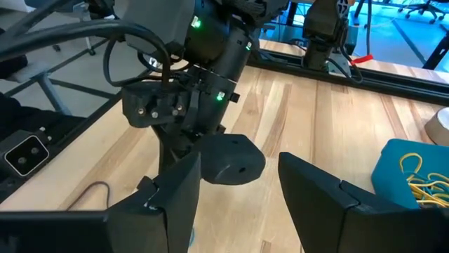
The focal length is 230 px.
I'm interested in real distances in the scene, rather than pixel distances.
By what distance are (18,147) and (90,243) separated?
0.34 m

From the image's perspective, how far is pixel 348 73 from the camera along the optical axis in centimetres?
52.2

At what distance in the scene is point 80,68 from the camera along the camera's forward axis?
7.066 feet

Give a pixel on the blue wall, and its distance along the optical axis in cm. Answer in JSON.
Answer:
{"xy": [393, 169], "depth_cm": 28.5}

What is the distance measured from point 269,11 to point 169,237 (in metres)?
0.20

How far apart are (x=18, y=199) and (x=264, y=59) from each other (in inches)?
20.74

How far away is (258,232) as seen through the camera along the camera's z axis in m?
0.27

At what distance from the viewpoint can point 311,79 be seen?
0.55 m

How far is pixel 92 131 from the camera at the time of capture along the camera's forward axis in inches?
15.05

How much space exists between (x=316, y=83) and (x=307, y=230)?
51.2 centimetres

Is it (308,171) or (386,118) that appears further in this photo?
(386,118)

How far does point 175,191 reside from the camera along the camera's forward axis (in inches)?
2.65

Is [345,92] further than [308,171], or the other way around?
[345,92]

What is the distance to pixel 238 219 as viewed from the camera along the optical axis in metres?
0.28

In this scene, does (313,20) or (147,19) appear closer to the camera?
(147,19)

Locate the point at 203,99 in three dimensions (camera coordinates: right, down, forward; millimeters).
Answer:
(-20, -27, 233)

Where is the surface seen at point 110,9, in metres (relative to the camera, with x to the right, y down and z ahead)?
(-0.309, -0.314, 0.620)

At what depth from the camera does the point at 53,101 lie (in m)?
1.19
